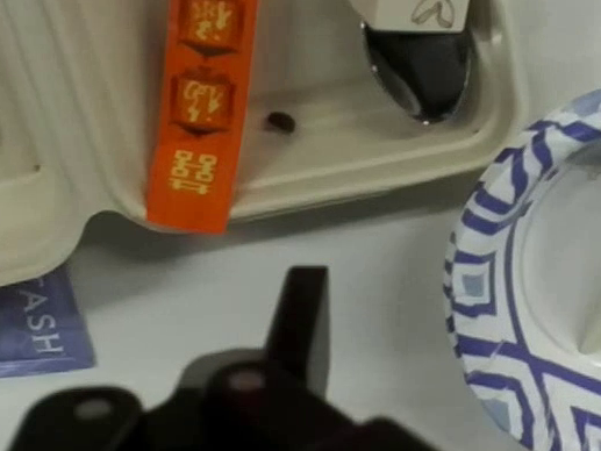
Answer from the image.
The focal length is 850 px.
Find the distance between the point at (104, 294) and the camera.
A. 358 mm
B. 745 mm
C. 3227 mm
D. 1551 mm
A
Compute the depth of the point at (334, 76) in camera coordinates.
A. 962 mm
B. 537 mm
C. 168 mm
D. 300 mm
D
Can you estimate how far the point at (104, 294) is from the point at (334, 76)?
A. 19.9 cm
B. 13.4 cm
B
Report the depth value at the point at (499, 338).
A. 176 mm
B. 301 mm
B
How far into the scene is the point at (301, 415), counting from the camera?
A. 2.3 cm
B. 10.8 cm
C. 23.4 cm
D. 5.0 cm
B
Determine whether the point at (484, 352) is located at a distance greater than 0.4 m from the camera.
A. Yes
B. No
B
